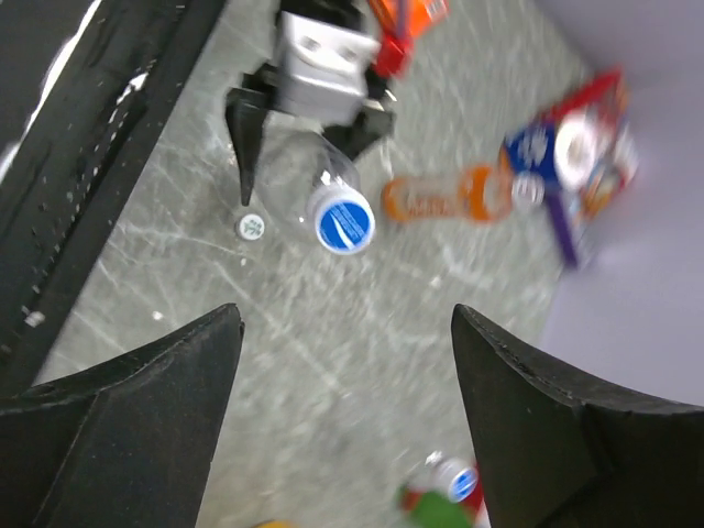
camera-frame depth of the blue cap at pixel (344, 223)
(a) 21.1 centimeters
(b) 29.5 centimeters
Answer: a
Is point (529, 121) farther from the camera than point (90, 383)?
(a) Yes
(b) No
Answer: a
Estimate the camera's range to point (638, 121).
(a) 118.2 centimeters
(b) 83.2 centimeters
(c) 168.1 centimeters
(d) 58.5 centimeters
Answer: b
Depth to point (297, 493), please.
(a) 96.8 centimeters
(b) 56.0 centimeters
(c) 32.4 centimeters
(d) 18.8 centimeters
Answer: b
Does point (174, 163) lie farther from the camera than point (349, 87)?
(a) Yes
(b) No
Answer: a
